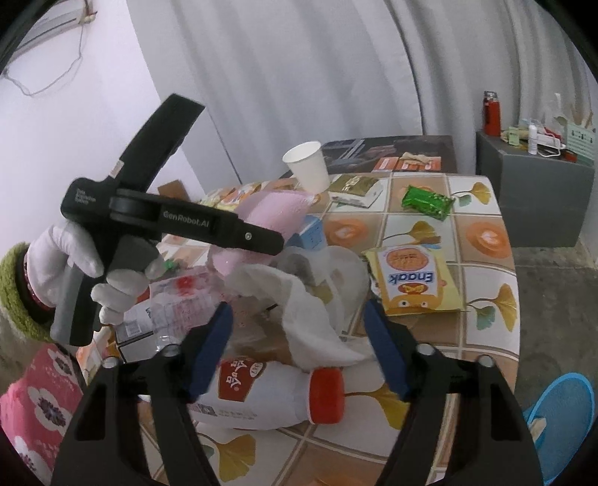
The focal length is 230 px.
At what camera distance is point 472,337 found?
5.51 inches

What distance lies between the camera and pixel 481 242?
0.21m

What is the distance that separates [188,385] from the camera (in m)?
0.06

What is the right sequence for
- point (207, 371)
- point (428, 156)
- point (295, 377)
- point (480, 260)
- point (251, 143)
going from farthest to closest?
point (251, 143), point (428, 156), point (480, 260), point (295, 377), point (207, 371)

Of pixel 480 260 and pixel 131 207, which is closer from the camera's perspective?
pixel 131 207

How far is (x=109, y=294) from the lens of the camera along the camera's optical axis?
0.13 meters

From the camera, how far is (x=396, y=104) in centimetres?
73.5

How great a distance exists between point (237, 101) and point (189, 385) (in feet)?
4.33

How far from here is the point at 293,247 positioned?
0.22 metres

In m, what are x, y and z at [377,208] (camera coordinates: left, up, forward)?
(-0.122, 0.058, 0.330)

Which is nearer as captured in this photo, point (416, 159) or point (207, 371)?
point (207, 371)

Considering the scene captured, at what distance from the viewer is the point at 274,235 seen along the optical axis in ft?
0.57

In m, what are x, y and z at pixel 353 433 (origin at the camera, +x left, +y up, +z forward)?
(-0.041, -0.133, 0.121)

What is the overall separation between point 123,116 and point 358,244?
1.64 metres

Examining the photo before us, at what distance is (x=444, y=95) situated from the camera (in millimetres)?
612

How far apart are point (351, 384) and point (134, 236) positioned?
0.648 feet

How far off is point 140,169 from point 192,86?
1354 millimetres

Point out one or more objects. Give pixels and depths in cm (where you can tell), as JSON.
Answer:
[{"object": "grey cabinet", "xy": [534, 194]}, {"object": "crumpled white tissue", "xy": [299, 306]}, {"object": "red cap", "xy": [327, 396], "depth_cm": 11.6}, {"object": "blue trash basket", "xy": [560, 419]}]
